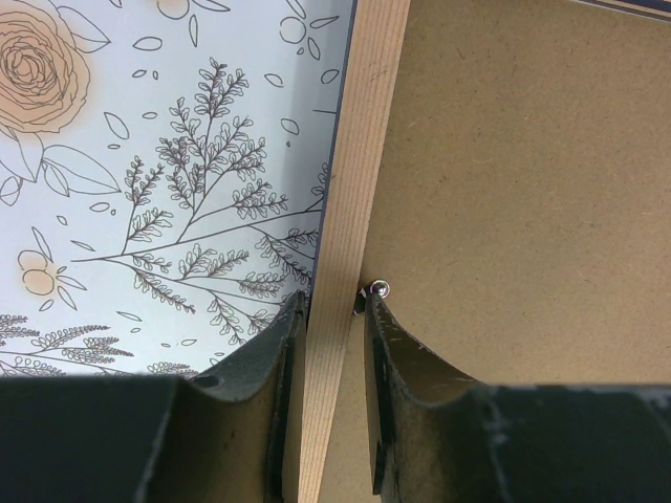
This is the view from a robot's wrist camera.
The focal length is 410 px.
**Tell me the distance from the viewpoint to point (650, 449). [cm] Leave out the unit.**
3.0

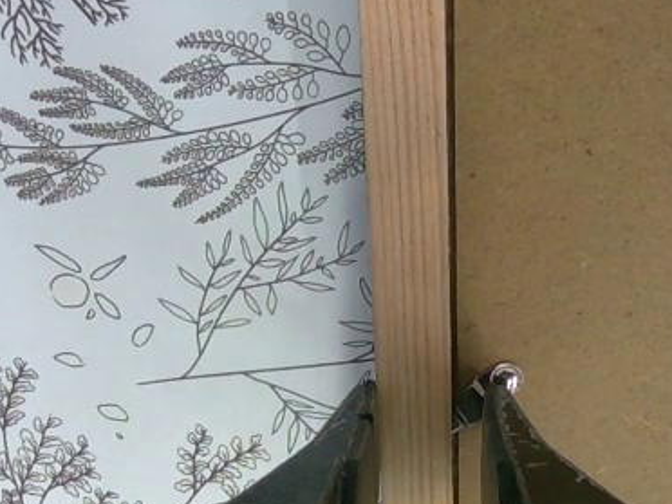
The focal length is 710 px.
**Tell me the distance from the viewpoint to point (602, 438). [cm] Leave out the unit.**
15.2

